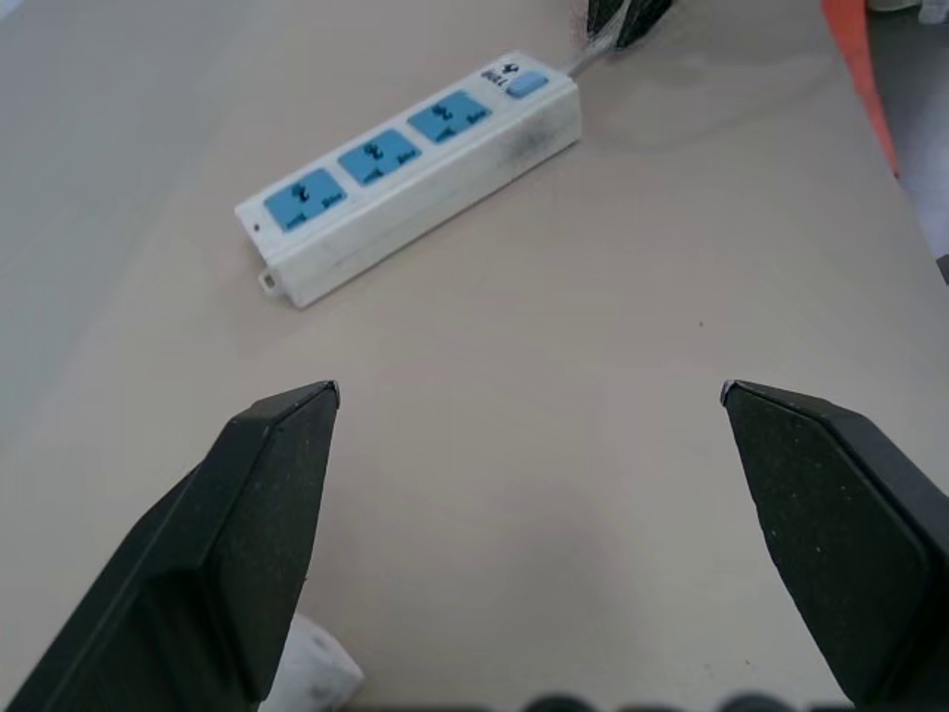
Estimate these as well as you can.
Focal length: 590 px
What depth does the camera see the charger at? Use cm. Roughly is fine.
16 cm
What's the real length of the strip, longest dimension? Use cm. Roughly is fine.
17 cm
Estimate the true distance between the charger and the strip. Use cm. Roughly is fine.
20 cm
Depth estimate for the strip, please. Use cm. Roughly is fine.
26 cm
